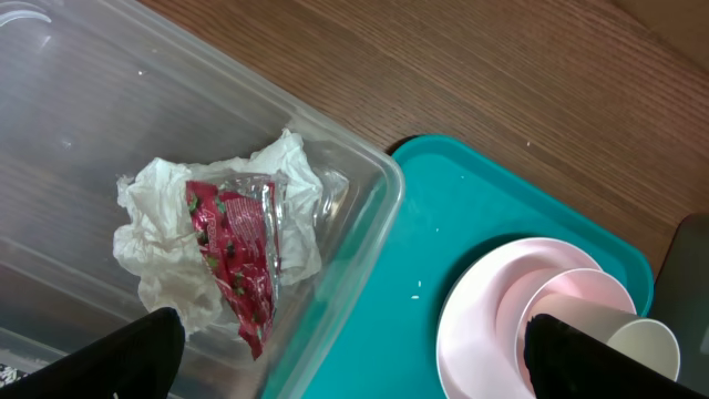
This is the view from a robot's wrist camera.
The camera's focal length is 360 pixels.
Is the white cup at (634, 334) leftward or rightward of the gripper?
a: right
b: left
a
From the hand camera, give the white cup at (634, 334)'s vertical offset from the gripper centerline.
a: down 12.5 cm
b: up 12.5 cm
a
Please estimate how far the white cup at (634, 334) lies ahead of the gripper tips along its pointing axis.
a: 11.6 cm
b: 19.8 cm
a
